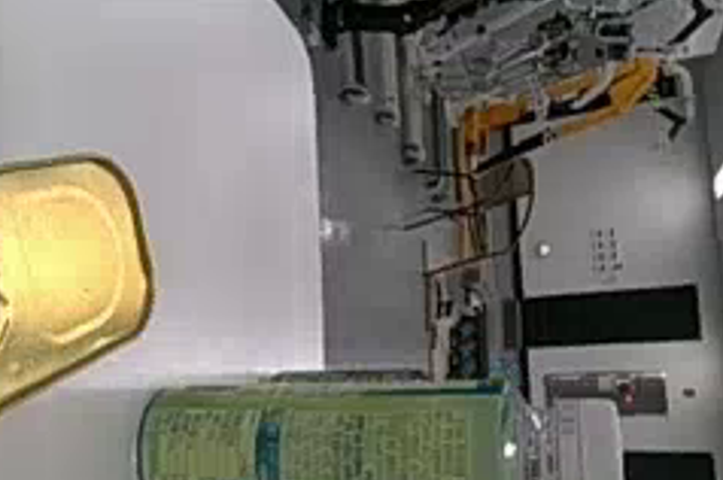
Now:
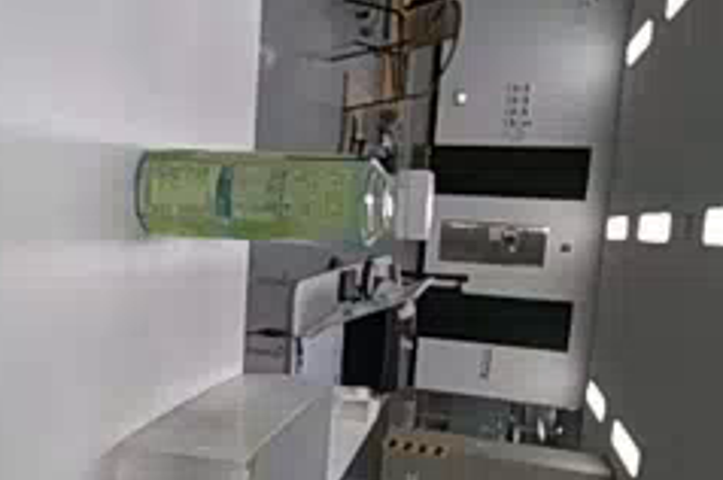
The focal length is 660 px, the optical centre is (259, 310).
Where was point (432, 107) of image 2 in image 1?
[516, 262]
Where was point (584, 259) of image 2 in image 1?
[715, 403]
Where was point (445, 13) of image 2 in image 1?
[515, 172]
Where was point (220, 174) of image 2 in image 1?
[259, 427]
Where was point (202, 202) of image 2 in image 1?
[234, 470]
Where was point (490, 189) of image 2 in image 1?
[592, 338]
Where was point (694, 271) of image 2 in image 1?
out of view
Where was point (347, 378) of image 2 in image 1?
out of view
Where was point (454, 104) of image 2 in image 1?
[537, 256]
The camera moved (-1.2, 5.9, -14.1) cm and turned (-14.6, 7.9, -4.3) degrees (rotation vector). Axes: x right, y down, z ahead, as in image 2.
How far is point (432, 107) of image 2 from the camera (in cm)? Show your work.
In image 1: (516, 262)
Lens distortion: small
With the camera's turn undone = (516, 262) rotated by (14.6, -7.9, 4.3) degrees = (434, 109)
Disparity in x = 434 - 432 = 2 px, too small to triangulate
Depth by eye ≈ 794.9 cm
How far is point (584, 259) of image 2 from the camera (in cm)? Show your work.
In image 1: (715, 403)
Lens distortion: small
With the camera's turn undone = (715, 403) rotated by (14.6, -7.9, 4.3) degrees = (587, 261)
Disparity in x = 587 - 584 = 3 px, too small to triangulate
Depth by eye ≈ 770.8 cm
